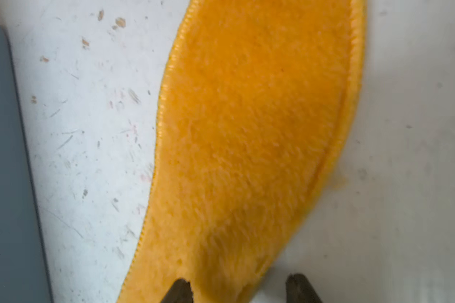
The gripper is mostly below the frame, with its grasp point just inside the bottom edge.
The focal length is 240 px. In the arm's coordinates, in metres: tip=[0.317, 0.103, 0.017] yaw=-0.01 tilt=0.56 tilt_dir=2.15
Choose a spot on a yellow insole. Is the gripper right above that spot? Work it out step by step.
Yellow insole: pixel (260, 89)
Where the gripper would land: (240, 288)
Gap right in the picture ≈ 0.007 m
Gap up in the picture ≈ 0.075 m
Picture right, in the arm's axes = (cos(yaw), sin(yaw)) = (cos(-0.01), sin(-0.01)) = (1.000, -0.010)
Picture up, in the arm's axes = (-sin(yaw), cos(yaw)) = (0.010, 1.000)
Move = gap right · picture right + gap up · picture up = 0.007 · (1.000, -0.010) + 0.075 · (0.010, 1.000) = (0.008, 0.075) m
New position = tip + move = (0.317, 0.103) + (0.008, 0.075) = (0.325, 0.178) m
Distance to move = √(0.008² + 0.075²) = 0.075 m
Lined up (within 0.02 m)? 0.075 ≥ 0.02, so no
